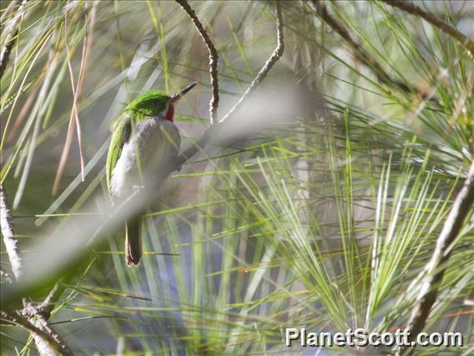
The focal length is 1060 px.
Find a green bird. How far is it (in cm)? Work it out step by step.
Pixel: (141, 153)
Edge pixels: (128, 263), (156, 91)
Span in the image = √((156 - 128)² + (263 - 91)²) = 174 px
Real span ≈ 9.3 cm
Depth = focal length · real span / span in the image = 1060 · 9.3 / 174 = 56.7 cm
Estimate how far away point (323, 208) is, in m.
0.53
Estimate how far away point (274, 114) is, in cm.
44.6
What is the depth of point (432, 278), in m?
0.36
